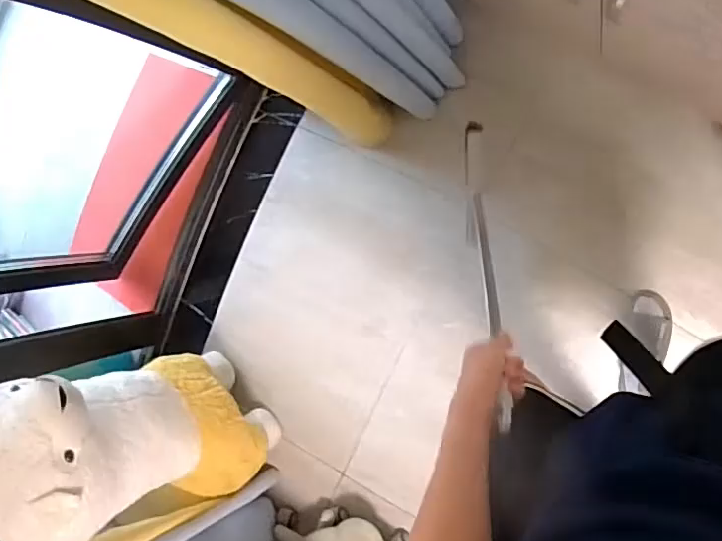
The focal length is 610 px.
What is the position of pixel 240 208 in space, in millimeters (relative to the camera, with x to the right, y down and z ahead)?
(-347, -188, 1744)

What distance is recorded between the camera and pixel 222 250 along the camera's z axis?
174.6 cm

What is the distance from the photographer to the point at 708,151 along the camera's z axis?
3.896ft

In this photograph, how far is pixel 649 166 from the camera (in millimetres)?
1256

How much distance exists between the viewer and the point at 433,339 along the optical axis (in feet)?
5.125

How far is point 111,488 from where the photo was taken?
964 mm

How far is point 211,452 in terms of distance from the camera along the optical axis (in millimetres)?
1323

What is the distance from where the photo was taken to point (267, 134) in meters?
1.695

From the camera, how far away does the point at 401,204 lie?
5.197ft

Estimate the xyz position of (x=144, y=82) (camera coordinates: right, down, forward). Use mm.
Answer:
(-706, -634, 1841)

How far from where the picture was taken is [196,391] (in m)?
1.341
